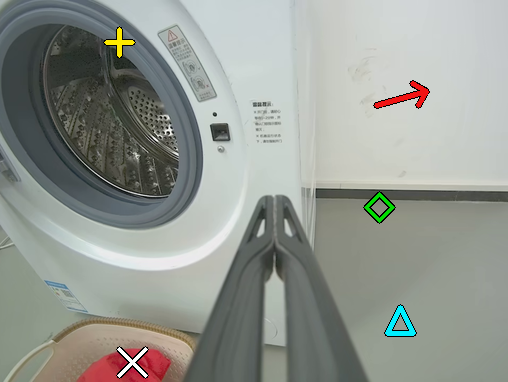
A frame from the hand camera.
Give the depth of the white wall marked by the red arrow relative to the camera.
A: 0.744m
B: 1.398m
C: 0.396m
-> A: 0.744m
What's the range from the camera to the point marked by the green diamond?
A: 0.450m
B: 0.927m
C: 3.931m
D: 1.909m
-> B: 0.927m
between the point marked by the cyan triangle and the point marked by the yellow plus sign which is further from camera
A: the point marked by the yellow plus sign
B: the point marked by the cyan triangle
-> B: the point marked by the cyan triangle
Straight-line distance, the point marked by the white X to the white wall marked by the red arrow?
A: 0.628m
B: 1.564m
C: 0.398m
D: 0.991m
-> D: 0.991m
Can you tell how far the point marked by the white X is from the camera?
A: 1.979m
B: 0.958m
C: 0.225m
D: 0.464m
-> D: 0.464m
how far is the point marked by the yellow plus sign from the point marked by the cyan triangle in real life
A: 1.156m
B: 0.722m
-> B: 0.722m
